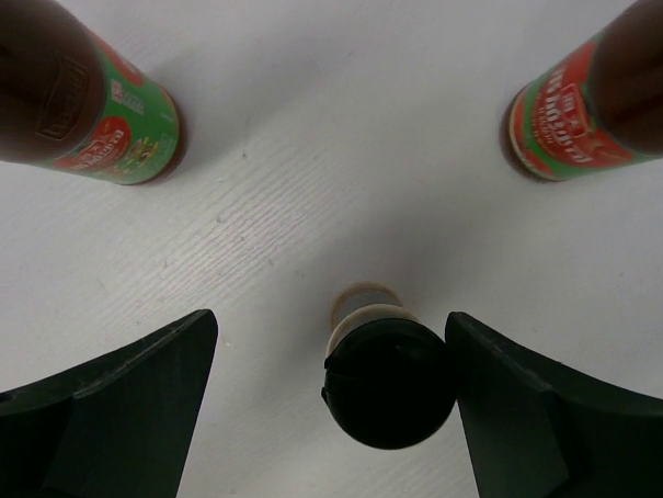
* **the tiny black-capped spice jar near column 388, row 392 fingertip range:** 4 centimetres.
